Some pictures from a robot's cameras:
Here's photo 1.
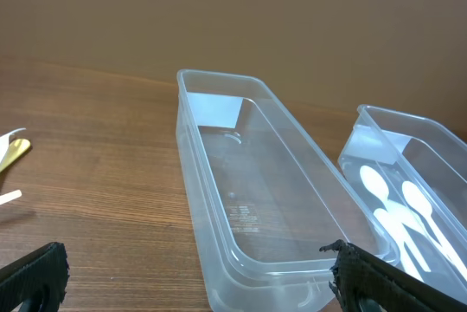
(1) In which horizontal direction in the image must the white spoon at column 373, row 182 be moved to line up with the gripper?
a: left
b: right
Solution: a
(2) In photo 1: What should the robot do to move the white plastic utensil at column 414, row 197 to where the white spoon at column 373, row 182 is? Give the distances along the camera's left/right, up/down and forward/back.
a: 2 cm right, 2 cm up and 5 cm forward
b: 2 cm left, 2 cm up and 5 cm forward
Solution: b
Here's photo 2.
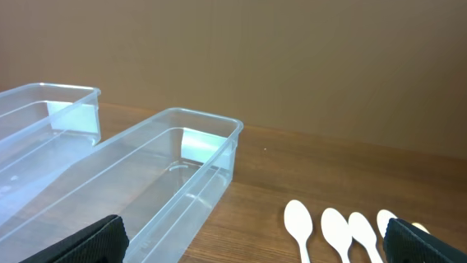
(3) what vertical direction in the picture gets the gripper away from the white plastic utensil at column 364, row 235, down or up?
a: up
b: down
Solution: a
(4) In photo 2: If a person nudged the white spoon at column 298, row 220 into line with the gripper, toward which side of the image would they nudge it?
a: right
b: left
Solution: b
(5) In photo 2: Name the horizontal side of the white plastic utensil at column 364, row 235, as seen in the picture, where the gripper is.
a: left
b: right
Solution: a
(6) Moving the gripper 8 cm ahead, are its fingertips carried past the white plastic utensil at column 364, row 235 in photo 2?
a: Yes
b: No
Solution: b
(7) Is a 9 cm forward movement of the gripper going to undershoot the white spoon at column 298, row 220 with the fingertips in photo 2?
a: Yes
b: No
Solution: a
